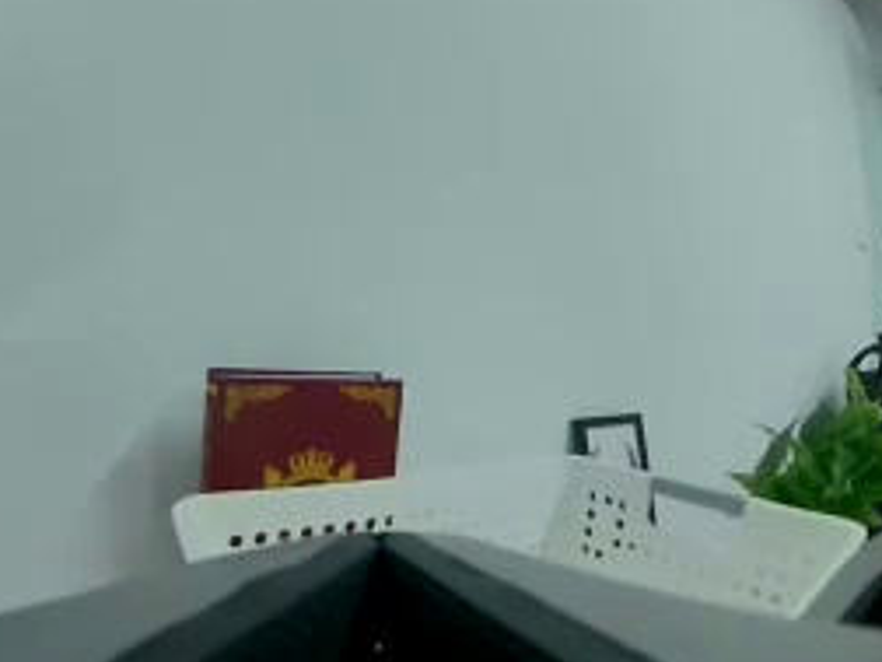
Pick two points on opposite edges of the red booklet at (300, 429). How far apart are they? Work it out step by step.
Actual size ~ 16.9 cm
Opposite edges: (208, 429), (397, 429)
Size in pixels = 397 - 208 = 189 px
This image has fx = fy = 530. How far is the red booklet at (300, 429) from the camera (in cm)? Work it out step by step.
Distance from the camera = focal length * actual size / size in pixels = 530 * 16.9 / 189 = 47.4 cm
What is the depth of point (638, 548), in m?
0.374
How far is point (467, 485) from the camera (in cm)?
39.3
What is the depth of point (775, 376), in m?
1.015
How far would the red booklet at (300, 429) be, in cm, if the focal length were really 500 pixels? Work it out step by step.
Distance from the camera = focal length * actual size / size in pixels = 500 * 16.9 / 189 = 44.7 cm
